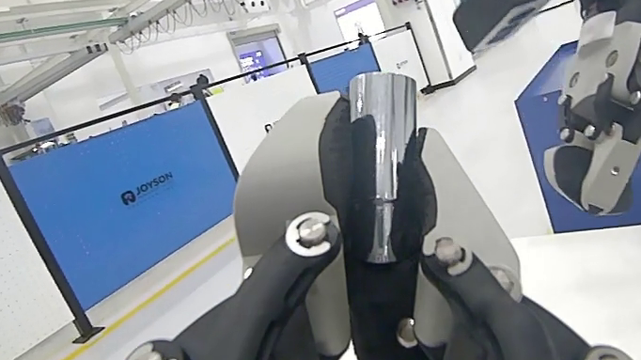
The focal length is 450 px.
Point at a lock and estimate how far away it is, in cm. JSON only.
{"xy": [380, 161], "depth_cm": 11.4}
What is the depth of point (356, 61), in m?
5.46
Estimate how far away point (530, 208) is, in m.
2.20
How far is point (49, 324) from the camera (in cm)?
243.4
